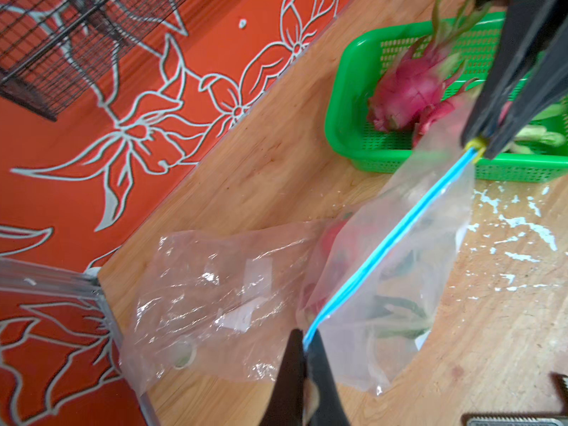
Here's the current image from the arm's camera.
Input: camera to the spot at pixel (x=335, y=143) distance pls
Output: Somewhere near 36.4 cm.
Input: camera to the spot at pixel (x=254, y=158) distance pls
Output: Somewhere near 52.8 cm.
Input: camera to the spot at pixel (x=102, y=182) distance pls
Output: Somewhere near 48.8 cm.
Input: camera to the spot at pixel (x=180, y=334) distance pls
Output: Somewhere near 43.3 cm.
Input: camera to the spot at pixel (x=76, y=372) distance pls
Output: Somewhere near 41.5 cm.
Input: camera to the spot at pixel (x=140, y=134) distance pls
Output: Somewhere near 48.8 cm.
